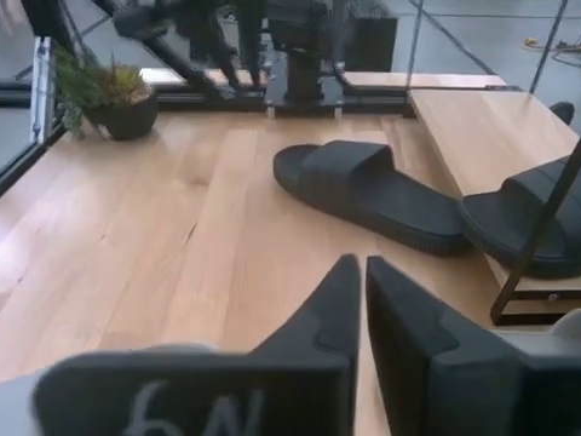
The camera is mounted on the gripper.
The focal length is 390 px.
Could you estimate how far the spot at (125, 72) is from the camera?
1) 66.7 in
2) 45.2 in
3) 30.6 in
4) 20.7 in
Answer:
4)
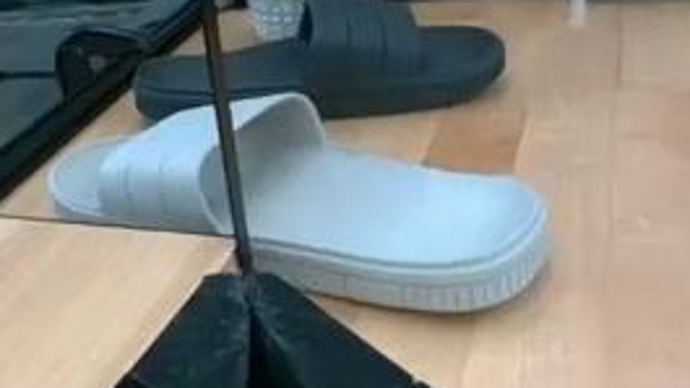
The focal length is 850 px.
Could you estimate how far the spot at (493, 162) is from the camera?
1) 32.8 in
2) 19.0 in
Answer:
2)
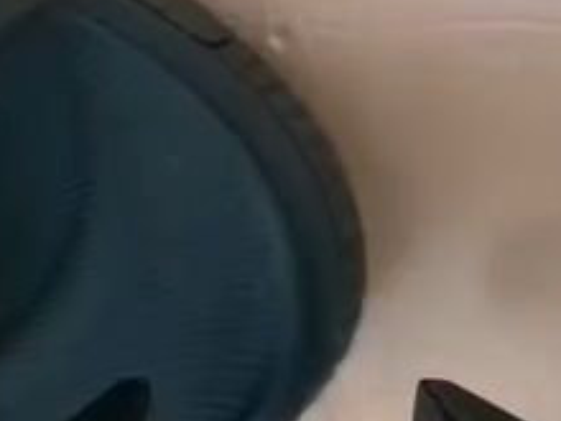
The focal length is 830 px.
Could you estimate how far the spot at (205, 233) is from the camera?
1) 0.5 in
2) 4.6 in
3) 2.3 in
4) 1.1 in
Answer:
2)
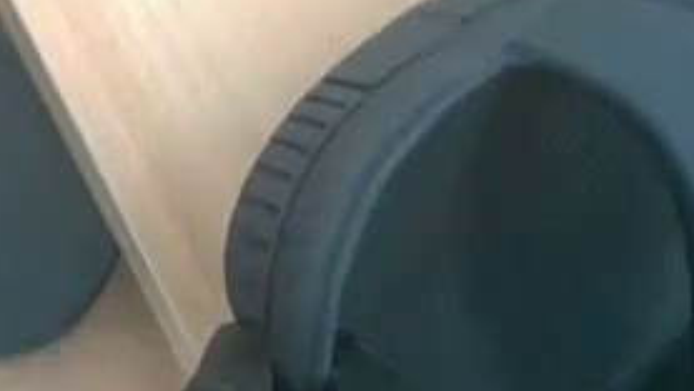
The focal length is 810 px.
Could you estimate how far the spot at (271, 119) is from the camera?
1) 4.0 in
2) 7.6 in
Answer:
2)
